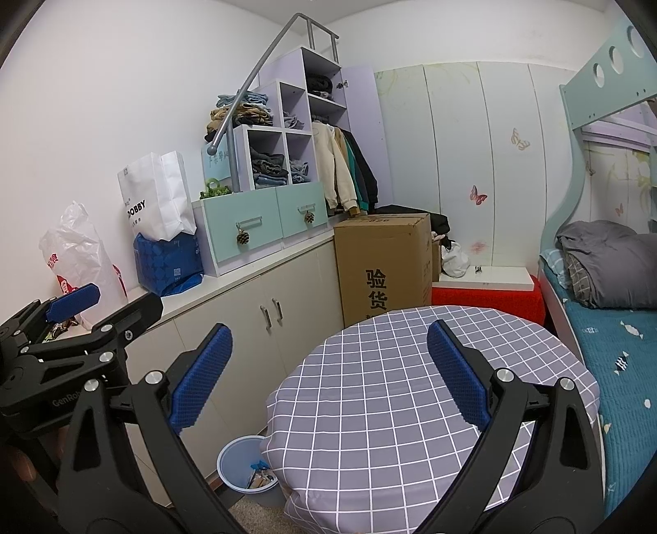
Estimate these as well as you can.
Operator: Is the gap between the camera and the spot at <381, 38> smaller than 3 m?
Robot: yes
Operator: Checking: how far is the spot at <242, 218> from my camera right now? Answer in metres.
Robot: 0.974 m
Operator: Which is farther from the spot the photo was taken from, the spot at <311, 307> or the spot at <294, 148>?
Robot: the spot at <294, 148>
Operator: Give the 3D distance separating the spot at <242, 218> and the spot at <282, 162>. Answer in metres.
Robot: 0.390 m
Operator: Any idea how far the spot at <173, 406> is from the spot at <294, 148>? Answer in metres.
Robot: 1.507 m
